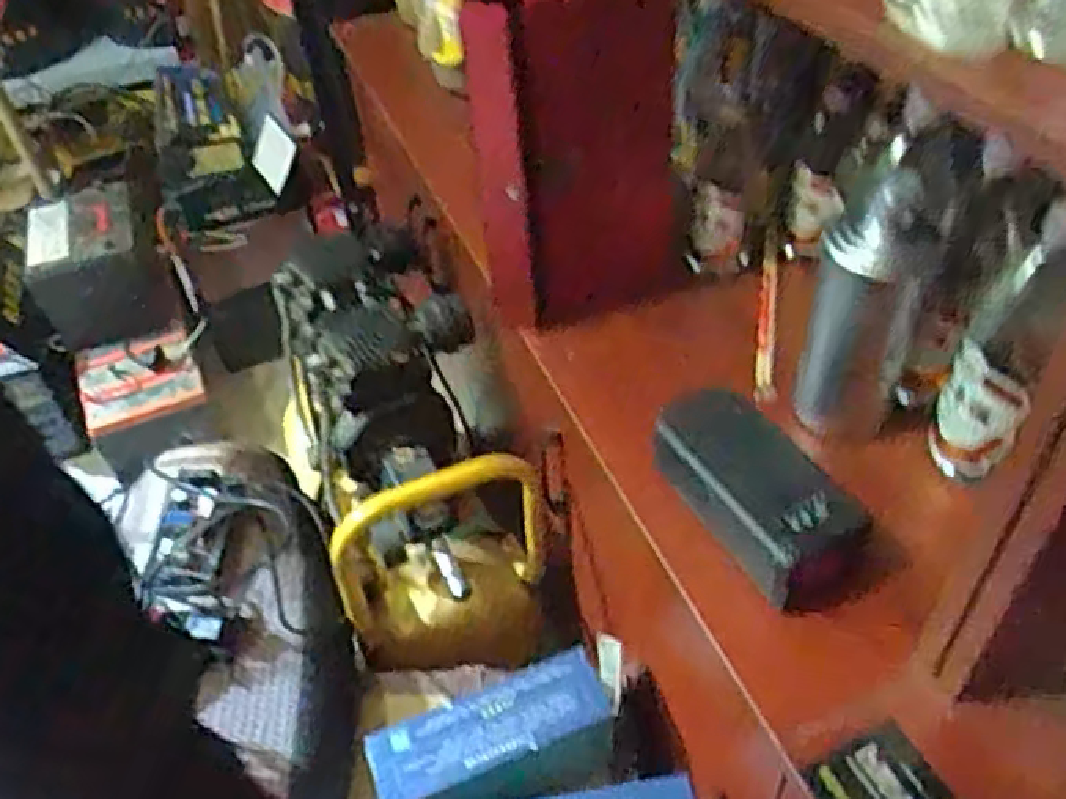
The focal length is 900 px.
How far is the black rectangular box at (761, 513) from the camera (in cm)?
65.3
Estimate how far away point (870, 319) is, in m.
0.62
